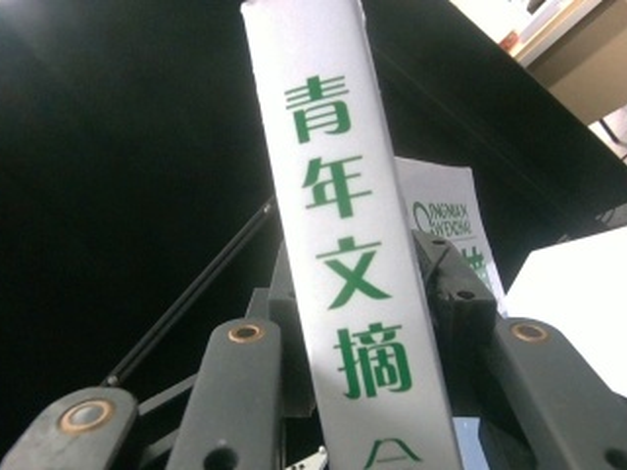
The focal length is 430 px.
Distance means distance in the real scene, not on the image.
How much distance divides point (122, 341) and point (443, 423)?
123.2cm

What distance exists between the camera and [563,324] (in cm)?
43.9

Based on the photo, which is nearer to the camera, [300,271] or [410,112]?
[300,271]

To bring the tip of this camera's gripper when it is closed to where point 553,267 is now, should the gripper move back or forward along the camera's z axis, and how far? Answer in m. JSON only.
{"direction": "forward", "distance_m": 0.413}

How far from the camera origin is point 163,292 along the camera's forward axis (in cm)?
120.0

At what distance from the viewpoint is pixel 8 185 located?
3.894 ft

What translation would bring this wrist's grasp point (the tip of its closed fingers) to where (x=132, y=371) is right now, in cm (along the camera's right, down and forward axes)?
(-49.0, 35.2, 101.6)

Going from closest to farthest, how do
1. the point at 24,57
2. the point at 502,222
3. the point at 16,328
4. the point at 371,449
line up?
the point at 371,449
the point at 16,328
the point at 24,57
the point at 502,222

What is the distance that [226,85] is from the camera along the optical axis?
140.1cm

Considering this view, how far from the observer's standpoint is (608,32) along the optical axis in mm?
1333

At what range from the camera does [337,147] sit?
7.2 centimetres

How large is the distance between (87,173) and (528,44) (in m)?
1.551

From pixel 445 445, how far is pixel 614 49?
5.727 feet

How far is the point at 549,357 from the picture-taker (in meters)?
0.066

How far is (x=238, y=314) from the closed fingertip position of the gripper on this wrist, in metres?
1.159

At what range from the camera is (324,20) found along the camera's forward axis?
75mm

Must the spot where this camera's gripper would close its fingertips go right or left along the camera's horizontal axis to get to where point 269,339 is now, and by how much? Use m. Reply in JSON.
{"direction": "left", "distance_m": 0.019}

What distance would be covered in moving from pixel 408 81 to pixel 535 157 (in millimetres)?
487

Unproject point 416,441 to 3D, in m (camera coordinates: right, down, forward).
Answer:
(0.016, 0.032, 0.065)

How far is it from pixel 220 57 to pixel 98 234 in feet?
2.259

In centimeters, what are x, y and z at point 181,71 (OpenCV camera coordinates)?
(-42.6, -52.8, 137.9)

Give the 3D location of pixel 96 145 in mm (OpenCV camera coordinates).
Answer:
(-641, -264, 1269)

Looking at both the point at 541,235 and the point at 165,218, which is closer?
the point at 165,218

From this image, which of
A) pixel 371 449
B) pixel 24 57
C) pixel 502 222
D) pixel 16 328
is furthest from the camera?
pixel 502 222

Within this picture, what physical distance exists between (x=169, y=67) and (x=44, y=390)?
100.2 cm

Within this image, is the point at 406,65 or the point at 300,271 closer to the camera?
the point at 300,271

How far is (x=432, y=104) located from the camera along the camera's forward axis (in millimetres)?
1422
